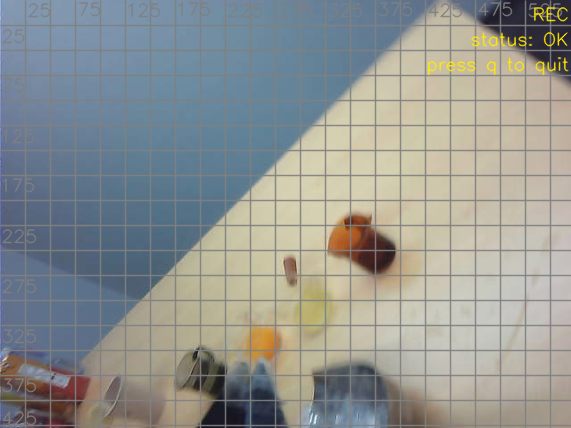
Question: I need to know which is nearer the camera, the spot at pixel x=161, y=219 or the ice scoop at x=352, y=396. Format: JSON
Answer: {"result": "ice scoop at x=352, y=396"}

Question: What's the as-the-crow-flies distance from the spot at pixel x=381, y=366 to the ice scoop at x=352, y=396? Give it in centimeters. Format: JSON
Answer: {"result_cm": 5.0}

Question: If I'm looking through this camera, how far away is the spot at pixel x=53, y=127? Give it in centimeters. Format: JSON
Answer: {"result_cm": 180.5}

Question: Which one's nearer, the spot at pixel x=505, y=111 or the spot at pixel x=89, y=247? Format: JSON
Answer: {"result": "spot at pixel x=505, y=111"}

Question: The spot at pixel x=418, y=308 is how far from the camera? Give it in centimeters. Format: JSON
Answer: {"result_cm": 42.1}

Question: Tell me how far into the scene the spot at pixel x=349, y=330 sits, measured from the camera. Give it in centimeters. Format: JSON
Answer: {"result_cm": 48.2}

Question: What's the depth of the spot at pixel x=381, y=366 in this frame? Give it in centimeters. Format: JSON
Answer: {"result_cm": 42.2}

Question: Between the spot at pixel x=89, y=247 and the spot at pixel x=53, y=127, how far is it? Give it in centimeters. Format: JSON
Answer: {"result_cm": 80.8}

